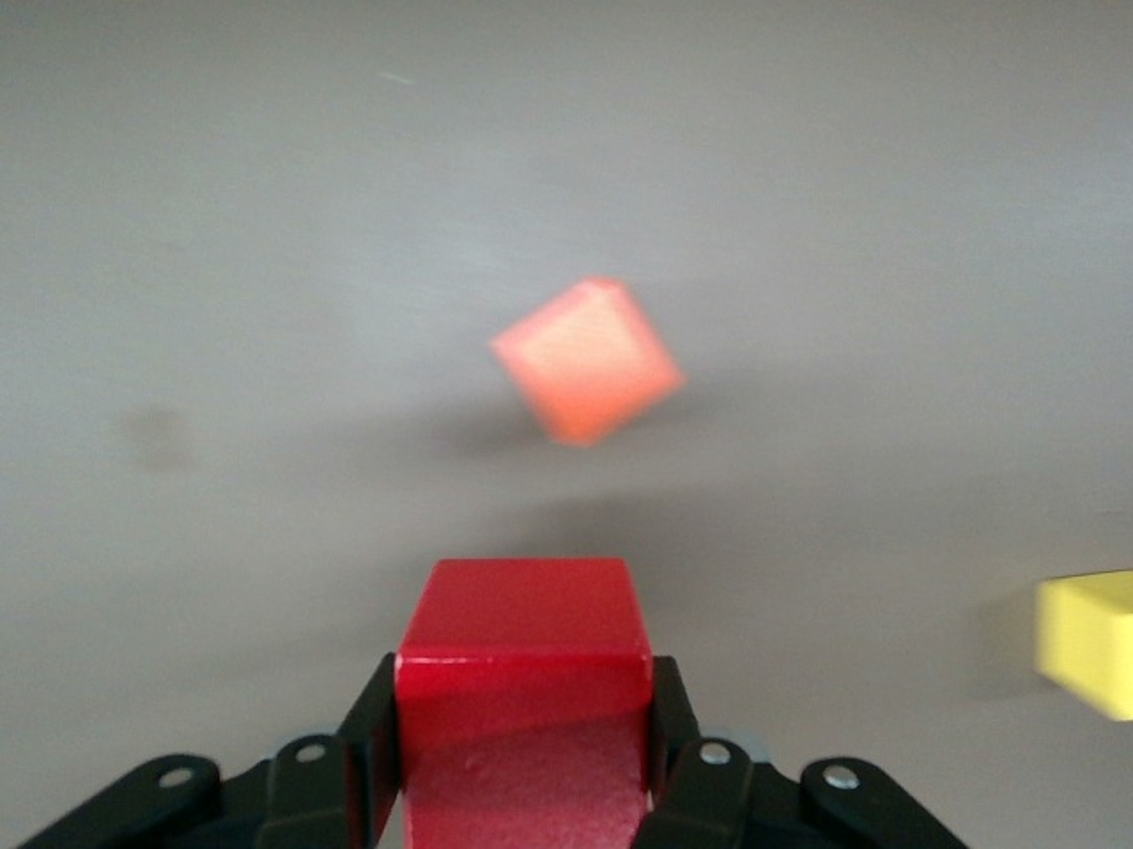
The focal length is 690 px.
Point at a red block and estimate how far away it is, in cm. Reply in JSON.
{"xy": [524, 658], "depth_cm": 13.5}
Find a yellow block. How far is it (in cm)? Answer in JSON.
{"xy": [1084, 653], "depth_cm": 33.2}
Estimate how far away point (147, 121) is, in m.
0.292
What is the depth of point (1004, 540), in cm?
33.9
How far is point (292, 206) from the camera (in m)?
0.300
